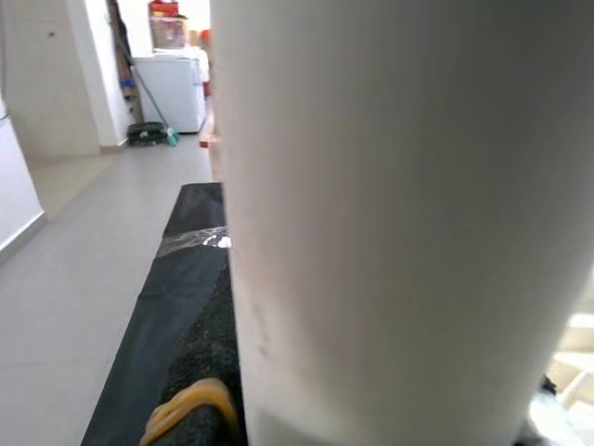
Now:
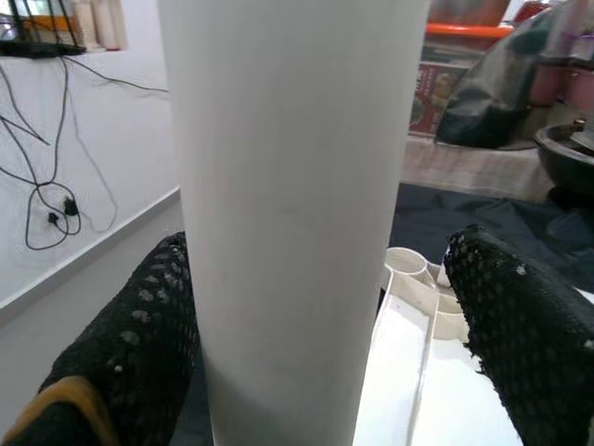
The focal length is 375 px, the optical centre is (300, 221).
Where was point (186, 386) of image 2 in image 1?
on the gripper
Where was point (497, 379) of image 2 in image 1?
on the gripper
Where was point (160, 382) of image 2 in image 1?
on the gripper
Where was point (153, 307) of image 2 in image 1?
on the gripper
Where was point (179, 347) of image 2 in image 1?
on the gripper
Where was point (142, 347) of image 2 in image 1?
on the gripper
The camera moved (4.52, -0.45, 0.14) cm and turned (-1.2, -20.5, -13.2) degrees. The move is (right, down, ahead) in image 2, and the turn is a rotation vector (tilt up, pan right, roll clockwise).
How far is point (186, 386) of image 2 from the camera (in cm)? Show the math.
Match in image 1: it moves with the camera, so can't triangulate
Estimated depth ~ 7.2 cm
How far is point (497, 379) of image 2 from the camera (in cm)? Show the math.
Match in image 1: it moves with the camera, so can't triangulate
Estimated depth ~ 7.6 cm
